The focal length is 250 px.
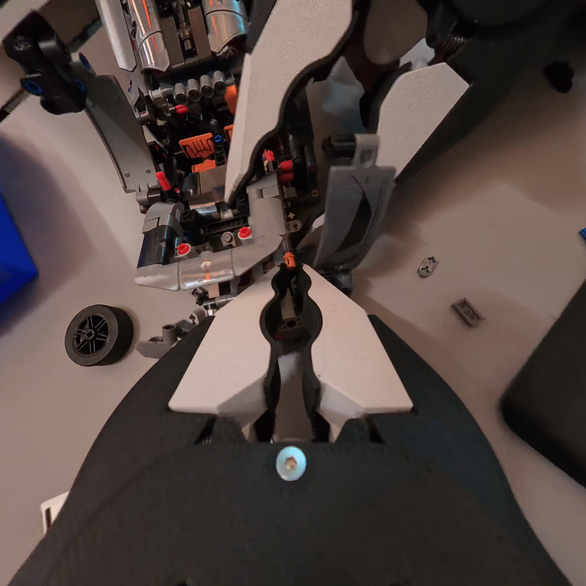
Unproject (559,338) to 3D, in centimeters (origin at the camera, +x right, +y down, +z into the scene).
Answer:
(14.2, 2.4, 13.1)

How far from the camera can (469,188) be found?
0.547 ft

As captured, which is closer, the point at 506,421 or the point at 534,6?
the point at 534,6

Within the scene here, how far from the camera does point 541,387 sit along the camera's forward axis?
123 millimetres

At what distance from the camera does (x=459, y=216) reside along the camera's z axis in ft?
0.536

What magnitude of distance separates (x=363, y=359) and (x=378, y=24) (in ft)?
0.453

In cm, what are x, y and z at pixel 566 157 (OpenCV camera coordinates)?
(17.9, -8.9, 16.1)

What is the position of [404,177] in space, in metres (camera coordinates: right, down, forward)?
(0.051, -0.053, 0.113)

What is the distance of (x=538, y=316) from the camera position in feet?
0.467

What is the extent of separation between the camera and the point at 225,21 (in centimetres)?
13.5

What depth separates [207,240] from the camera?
0.146 meters

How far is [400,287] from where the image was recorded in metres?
0.159

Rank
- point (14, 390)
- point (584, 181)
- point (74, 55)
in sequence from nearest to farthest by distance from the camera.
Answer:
point (584, 181) → point (14, 390) → point (74, 55)

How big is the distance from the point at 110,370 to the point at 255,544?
0.187 m

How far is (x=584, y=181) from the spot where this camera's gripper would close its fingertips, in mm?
193

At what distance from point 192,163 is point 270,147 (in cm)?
5.5

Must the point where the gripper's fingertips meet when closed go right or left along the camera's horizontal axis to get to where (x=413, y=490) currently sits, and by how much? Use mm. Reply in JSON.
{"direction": "right", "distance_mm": 22}

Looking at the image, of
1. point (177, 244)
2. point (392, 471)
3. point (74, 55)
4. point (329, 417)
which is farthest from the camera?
point (74, 55)

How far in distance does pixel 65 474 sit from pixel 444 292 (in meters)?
0.275

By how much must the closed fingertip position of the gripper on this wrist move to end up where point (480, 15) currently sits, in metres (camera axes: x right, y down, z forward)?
(0.062, -0.076, -0.071)

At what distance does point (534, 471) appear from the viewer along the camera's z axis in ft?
0.412

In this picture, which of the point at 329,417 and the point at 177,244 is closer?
the point at 329,417

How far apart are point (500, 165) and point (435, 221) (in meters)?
0.059

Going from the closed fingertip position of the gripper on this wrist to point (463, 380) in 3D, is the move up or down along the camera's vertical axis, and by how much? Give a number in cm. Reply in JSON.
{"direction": "down", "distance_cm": 6.5}

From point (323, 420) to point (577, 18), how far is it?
34.4cm

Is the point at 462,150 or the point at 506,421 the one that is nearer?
the point at 506,421

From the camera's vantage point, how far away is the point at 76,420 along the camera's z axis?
172 millimetres
